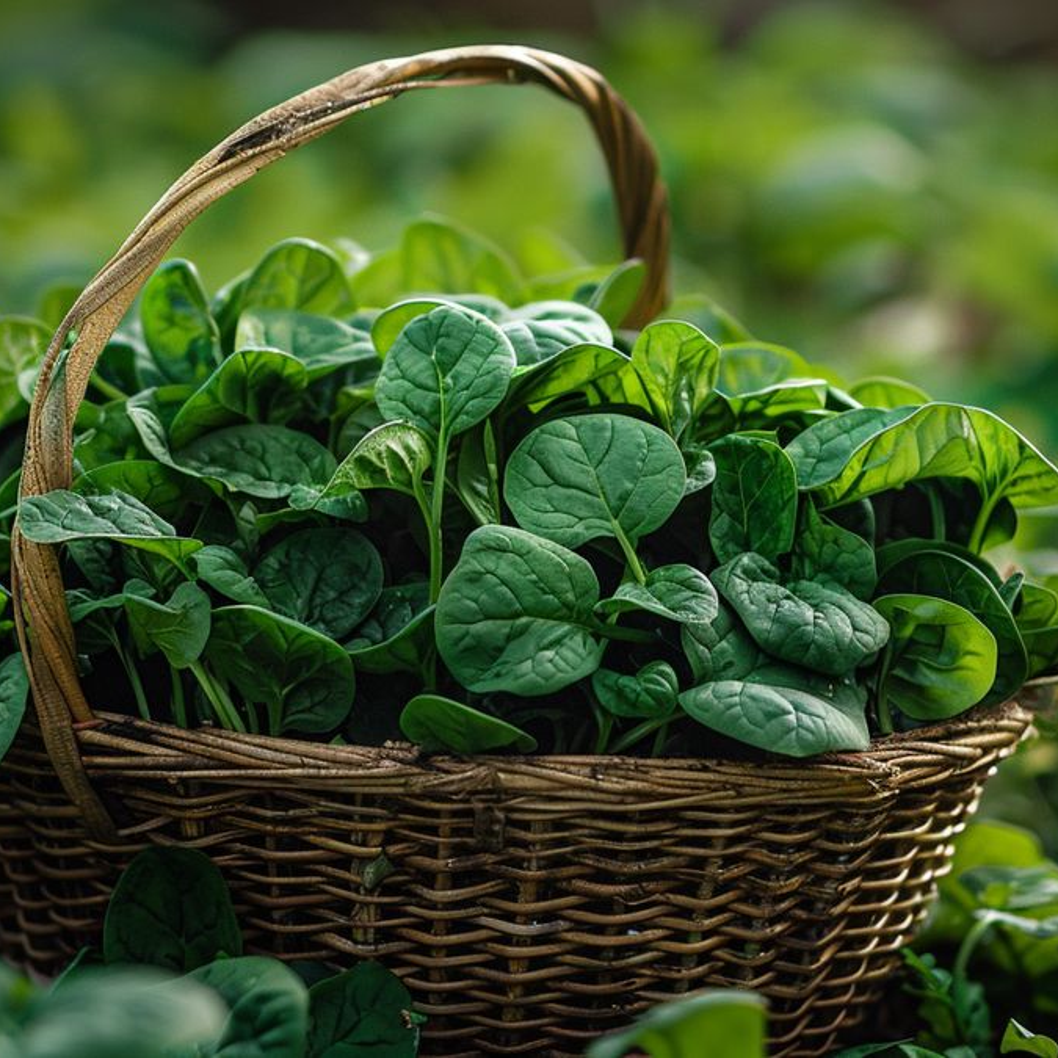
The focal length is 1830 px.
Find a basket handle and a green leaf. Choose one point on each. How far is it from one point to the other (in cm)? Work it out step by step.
Basket handle: at (163, 232), depth ≈ 44.3 cm
Green leaf: at (923, 455), depth ≈ 46.6 cm
Gap across the image ≈ 19.5 cm
Depth gap = 46.6 − 44.3 = 2.3 cm
Distance = √(gap across the image² + depth gap²) = √(19.5² + 2.3²) = 19.6 cm
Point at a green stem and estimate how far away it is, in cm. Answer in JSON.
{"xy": [436, 516], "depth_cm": 45.7}
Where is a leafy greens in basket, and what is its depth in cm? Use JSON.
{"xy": [434, 524], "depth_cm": 45.8}
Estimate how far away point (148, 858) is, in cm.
45.0
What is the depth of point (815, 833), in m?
0.446
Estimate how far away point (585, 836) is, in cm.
43.5
